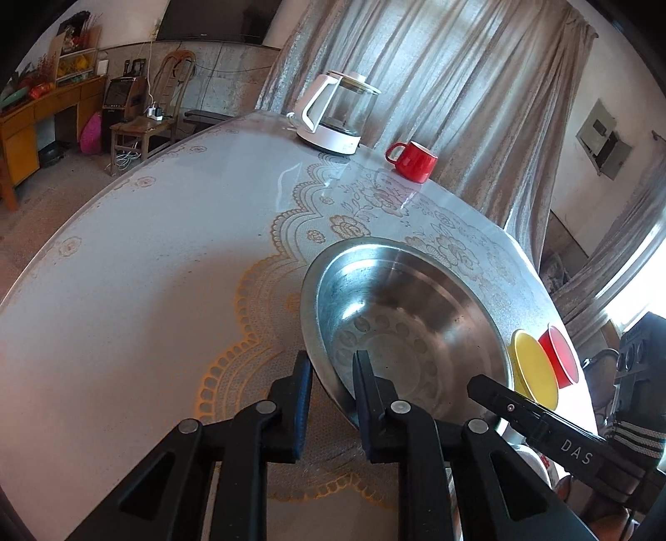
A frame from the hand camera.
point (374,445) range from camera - 6.7 cm.
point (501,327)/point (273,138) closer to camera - Point (501,327).
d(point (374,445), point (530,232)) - 212.4 cm.
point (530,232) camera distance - 146.9 cm.
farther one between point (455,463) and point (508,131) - Point (508,131).
